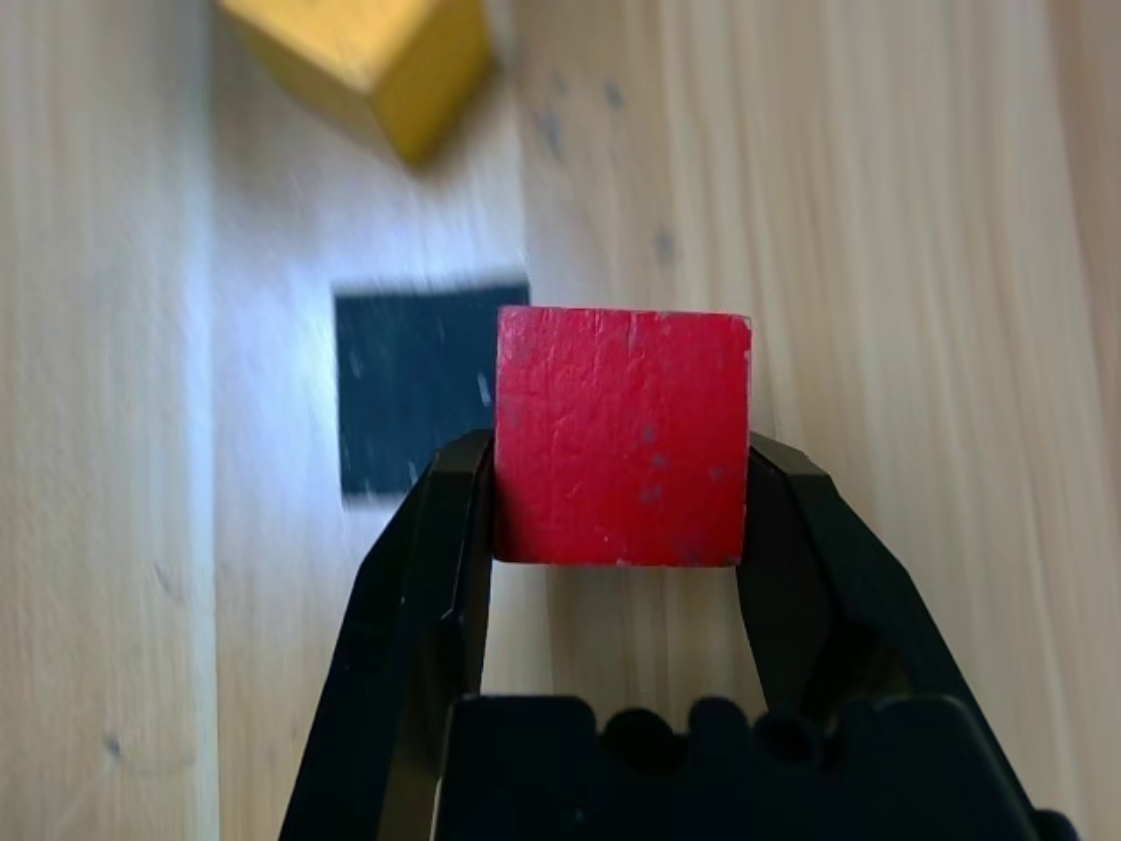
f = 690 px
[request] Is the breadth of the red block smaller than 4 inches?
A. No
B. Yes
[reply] B.
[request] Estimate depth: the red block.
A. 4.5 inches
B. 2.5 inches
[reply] A.
